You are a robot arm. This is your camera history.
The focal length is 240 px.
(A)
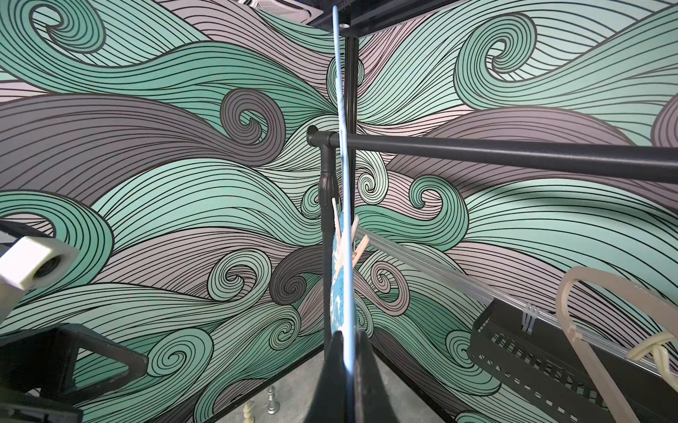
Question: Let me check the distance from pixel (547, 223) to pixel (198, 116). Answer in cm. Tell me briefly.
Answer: My estimate is 70.4 cm.

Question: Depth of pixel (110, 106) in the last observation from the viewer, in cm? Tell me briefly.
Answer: Somewhere near 39.7 cm.

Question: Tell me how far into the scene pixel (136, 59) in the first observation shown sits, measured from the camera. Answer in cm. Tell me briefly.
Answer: About 40.1 cm from the camera.

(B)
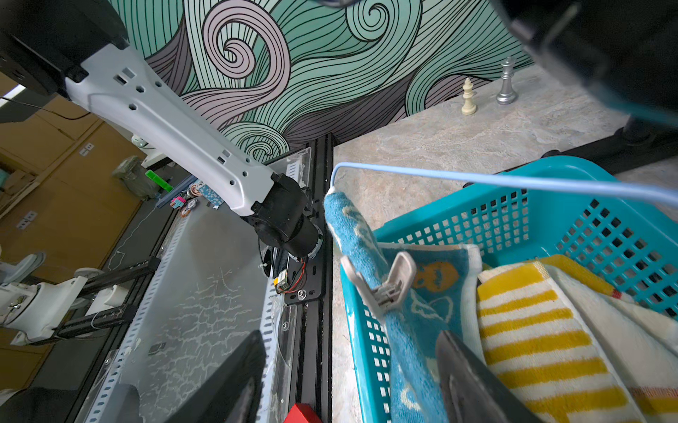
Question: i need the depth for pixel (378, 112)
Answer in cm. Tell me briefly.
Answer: It's 59.1 cm away.

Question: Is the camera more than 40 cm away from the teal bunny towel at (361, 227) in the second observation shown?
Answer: No.

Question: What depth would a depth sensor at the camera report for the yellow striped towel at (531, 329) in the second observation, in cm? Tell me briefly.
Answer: Close to 18.4 cm.

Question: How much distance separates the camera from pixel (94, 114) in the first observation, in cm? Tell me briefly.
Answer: It's roughly 38.7 cm from the lens.

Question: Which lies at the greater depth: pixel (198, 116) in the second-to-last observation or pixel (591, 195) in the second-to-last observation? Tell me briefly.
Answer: I think pixel (198, 116) in the second-to-last observation.

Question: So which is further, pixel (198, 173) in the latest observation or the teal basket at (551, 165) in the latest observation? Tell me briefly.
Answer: My answer is pixel (198, 173) in the latest observation.

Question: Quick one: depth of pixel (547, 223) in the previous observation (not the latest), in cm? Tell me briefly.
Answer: It's about 44.1 cm away.

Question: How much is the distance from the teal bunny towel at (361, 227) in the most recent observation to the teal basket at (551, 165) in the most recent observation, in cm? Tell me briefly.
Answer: 21.0 cm or so.

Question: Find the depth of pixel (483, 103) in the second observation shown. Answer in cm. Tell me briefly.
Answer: The camera is 47.3 cm from pixel (483, 103) in the second observation shown.

